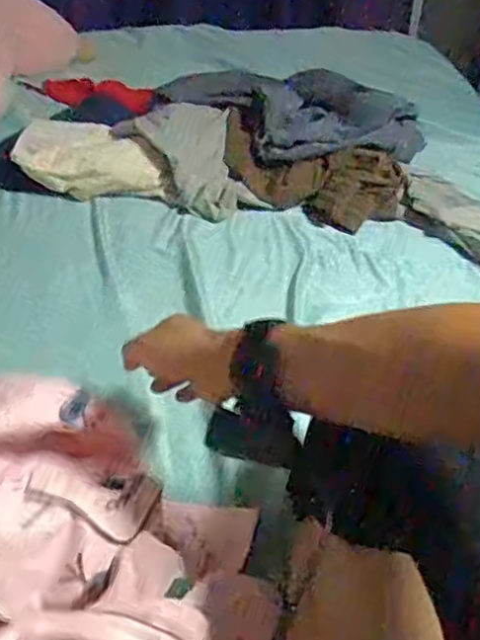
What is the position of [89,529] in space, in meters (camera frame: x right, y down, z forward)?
(-0.114, 0.158, 0.562)

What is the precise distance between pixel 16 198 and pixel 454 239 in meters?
0.631

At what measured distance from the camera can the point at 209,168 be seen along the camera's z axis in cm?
99.5

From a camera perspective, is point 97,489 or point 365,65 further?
point 365,65

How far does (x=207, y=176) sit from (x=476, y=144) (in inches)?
21.08

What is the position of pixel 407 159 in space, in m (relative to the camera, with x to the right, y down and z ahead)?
(0.282, -0.271, 1.119)

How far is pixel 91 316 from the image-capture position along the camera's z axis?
83.2cm

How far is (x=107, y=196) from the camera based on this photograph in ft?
3.206

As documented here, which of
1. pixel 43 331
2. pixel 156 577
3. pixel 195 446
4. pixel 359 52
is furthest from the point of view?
pixel 359 52

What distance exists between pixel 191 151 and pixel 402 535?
0.644 meters

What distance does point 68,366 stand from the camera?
780 millimetres

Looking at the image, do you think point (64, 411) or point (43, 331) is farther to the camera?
point (43, 331)

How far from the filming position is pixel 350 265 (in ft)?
3.046

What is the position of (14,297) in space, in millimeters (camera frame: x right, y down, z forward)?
(-268, -30, 844)

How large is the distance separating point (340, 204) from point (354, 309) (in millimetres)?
193

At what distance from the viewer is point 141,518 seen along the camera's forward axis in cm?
57.8

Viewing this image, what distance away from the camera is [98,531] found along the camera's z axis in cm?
56.3

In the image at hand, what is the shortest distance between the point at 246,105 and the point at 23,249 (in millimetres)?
399

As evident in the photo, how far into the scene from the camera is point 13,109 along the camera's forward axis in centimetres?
118.4

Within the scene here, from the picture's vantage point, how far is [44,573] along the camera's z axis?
1.789 ft

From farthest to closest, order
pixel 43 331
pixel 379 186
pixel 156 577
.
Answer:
1. pixel 379 186
2. pixel 43 331
3. pixel 156 577

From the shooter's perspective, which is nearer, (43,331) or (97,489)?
(97,489)

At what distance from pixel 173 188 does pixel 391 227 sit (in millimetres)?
321
